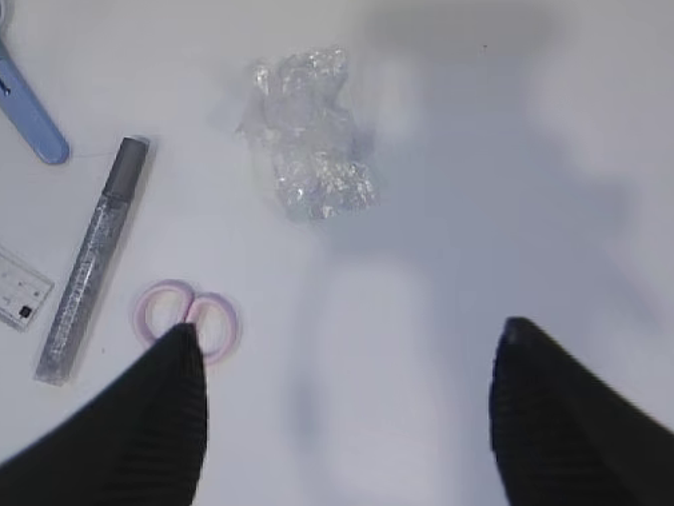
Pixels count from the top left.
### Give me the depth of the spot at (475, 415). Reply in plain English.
Along the camera's viewing axis, the spot at (475, 415) is 31.8 centimeters out.

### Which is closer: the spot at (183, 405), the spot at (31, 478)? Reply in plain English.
Between the spot at (183, 405) and the spot at (31, 478), the one that comes first in depth is the spot at (31, 478).

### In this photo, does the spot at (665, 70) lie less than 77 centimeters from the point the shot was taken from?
yes

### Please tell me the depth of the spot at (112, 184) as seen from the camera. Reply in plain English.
The camera is separated from the spot at (112, 184) by 34.1 centimeters.

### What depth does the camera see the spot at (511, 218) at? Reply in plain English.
Seen from the camera, the spot at (511, 218) lies at a depth of 32.3 centimeters.

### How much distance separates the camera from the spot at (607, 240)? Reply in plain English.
From the lens, the spot at (607, 240) is about 31.5 centimeters away.

